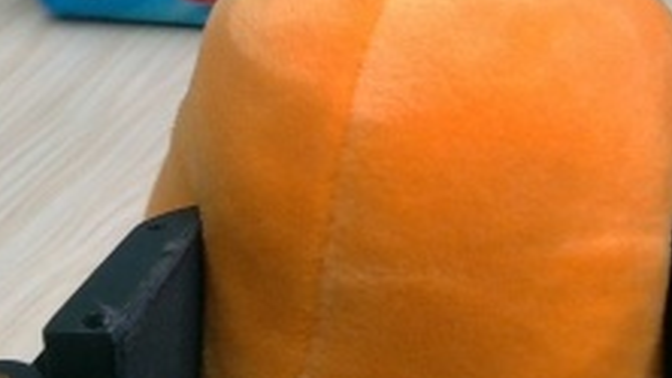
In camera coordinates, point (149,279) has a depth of 7.1 centimetres.
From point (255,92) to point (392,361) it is 3.4 centimetres.
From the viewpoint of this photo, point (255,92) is 7.7 centimetres away.
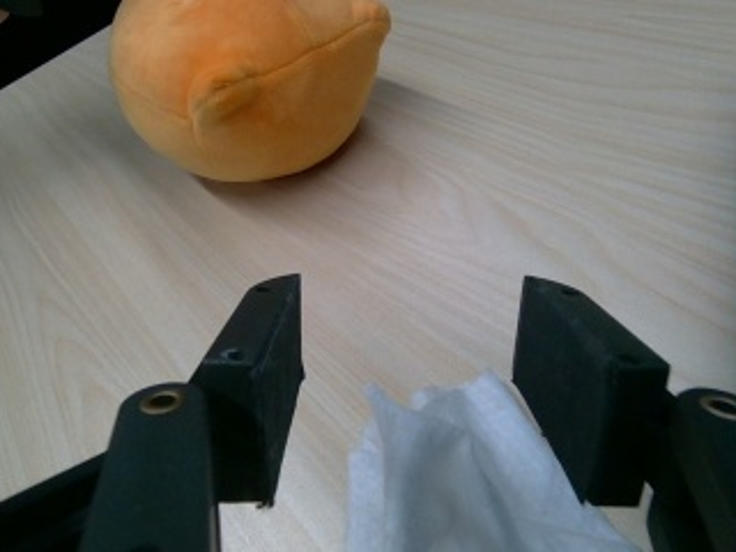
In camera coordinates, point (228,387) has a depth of 7.0 centimetres.
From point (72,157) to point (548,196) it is 33.6 centimetres.
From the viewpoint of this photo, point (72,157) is 36.5 centimetres away.
